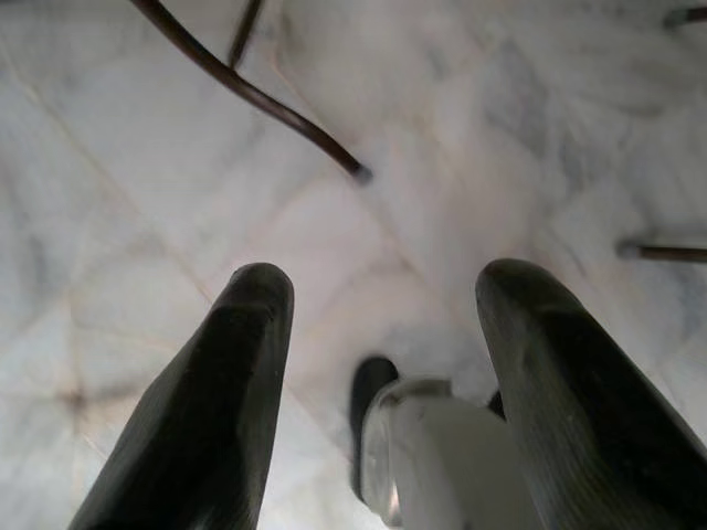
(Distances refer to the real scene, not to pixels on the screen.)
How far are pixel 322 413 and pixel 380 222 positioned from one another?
279 mm

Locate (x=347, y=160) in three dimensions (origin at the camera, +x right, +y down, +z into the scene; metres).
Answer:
(-0.012, -0.144, 0.605)

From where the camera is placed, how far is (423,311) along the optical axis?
0.639 meters

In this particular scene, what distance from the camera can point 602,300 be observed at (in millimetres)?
657

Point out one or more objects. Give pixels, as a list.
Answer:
- pale floor (464, 110)

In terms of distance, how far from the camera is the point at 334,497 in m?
0.607

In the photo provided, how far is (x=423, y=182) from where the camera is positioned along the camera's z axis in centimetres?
65.6

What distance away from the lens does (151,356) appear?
61.2cm

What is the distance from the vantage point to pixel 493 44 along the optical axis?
0.693m

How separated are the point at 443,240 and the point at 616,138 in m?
0.340

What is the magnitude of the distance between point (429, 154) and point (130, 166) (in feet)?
1.399

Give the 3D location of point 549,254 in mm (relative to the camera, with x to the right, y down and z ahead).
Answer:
(284, -19, 658)

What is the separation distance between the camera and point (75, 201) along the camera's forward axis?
620 mm

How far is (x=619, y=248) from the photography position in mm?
668

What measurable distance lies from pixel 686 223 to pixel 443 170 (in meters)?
0.394
